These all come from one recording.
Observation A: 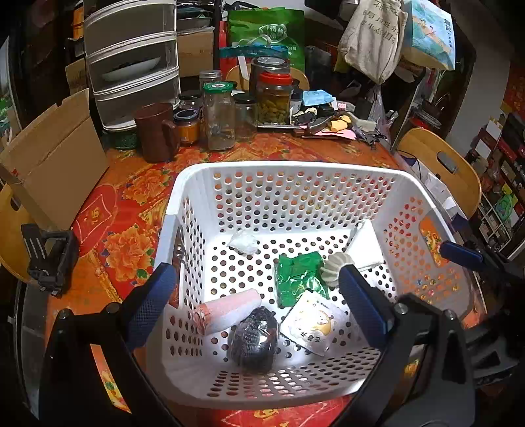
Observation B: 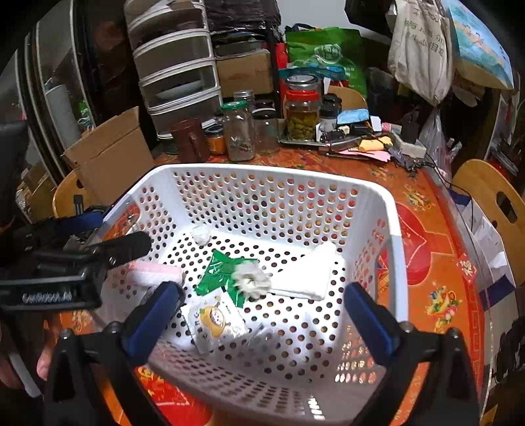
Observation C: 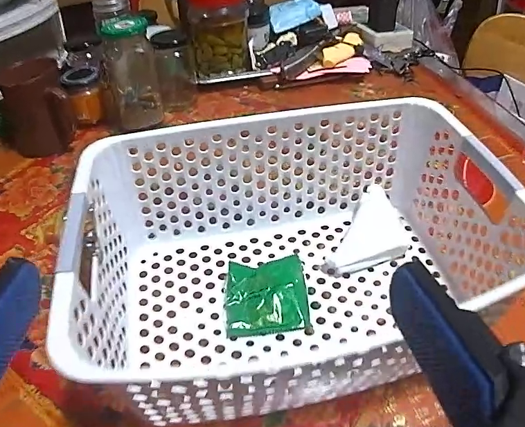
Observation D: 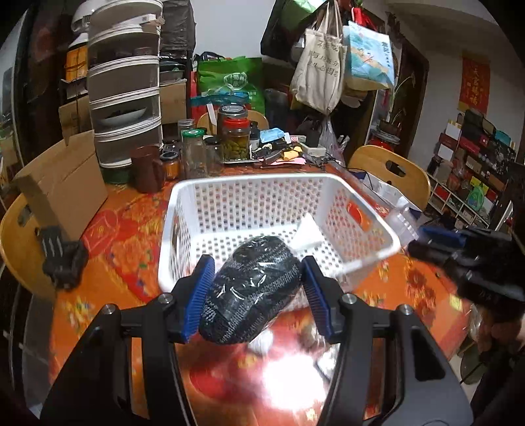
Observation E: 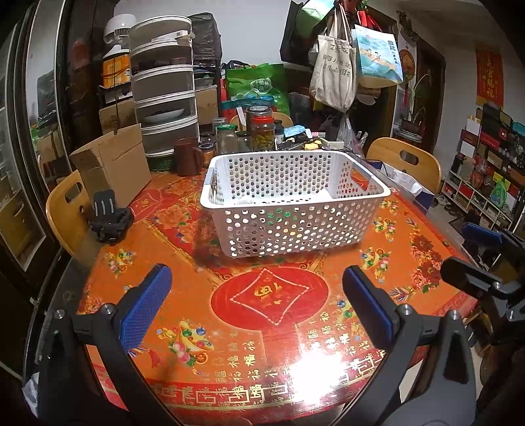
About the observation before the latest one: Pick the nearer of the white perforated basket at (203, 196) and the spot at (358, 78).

The white perforated basket at (203, 196)

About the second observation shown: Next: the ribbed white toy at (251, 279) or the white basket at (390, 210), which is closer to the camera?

The white basket

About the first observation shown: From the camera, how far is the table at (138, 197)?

32.5 centimeters

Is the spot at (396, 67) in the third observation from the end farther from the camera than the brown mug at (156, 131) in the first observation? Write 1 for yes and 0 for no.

1

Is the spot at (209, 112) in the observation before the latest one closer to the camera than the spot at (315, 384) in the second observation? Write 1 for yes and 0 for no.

0

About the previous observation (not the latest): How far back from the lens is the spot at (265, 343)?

21.1 centimeters

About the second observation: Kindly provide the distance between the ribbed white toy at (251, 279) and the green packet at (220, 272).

4.7 centimeters

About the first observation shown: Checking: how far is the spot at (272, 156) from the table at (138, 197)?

28.7 centimeters

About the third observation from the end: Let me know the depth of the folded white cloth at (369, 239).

36.0 centimeters

